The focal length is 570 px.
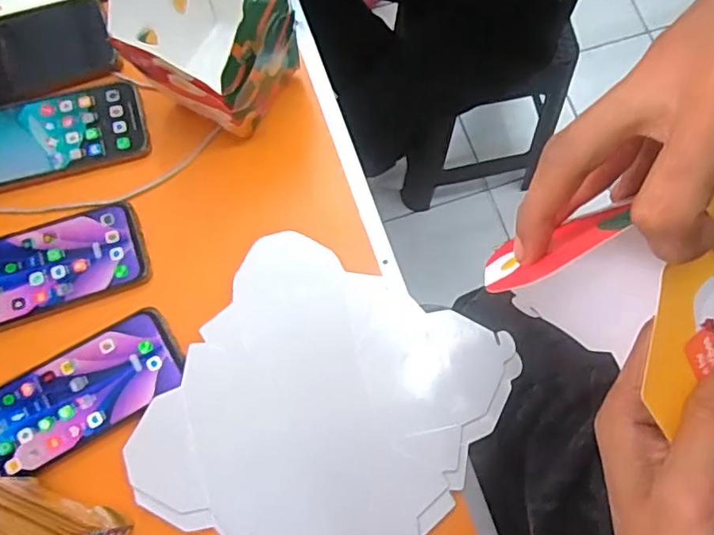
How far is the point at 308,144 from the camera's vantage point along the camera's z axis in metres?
0.550

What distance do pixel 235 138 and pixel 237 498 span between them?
1.040ft

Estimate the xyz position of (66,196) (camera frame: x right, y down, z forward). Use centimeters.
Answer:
(-26.0, -6.2, 54.8)

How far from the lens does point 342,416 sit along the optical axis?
1.588 ft

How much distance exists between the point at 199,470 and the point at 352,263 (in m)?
0.213

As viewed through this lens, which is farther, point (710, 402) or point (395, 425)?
point (395, 425)

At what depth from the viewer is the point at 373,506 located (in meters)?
0.462

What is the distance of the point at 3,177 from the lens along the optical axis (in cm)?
55.3

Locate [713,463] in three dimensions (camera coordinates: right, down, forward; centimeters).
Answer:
(12.0, 6.6, 17.8)

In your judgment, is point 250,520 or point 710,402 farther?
point 250,520

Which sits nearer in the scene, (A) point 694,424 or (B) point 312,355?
(A) point 694,424

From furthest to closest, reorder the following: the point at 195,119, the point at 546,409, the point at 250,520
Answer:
the point at 195,119
the point at 250,520
the point at 546,409

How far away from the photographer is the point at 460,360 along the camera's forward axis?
0.486 meters

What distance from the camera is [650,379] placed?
7.76 inches

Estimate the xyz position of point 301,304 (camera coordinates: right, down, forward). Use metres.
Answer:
(-0.047, 0.033, 0.506)

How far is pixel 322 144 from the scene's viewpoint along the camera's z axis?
55.1cm

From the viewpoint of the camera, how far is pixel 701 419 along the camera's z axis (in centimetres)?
18.4

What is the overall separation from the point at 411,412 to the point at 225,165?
280mm

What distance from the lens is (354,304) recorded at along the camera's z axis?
0.507 metres

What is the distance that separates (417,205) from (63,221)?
1043mm

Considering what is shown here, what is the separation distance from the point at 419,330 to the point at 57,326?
30.8cm

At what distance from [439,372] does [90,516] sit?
0.279 meters

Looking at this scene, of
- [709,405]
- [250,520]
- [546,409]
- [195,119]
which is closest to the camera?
[709,405]
